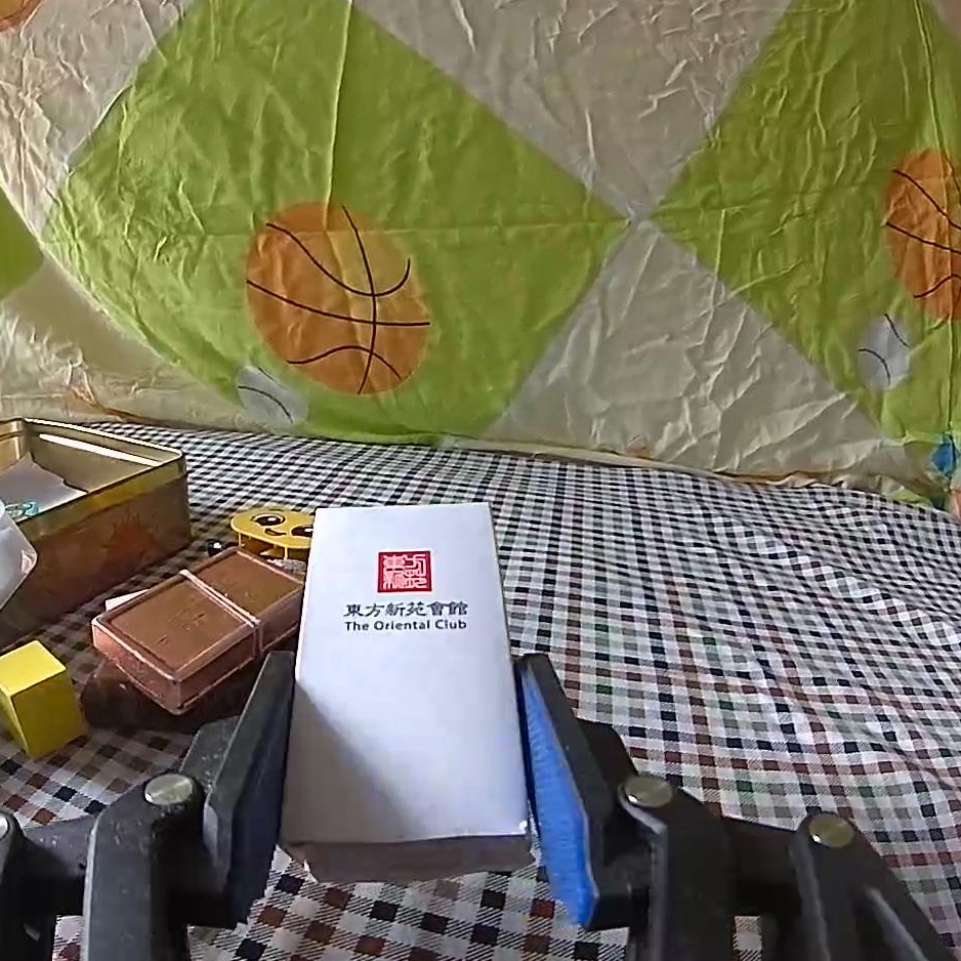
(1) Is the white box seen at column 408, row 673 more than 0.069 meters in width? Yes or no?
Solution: no
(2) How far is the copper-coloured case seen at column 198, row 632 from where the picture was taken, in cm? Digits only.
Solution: 19.1
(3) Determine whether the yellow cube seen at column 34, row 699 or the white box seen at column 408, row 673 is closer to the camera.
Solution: white box
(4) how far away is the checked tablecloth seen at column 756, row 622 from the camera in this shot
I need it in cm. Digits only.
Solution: 28.8
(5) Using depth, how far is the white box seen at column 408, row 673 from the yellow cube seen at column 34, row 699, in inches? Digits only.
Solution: 5.7
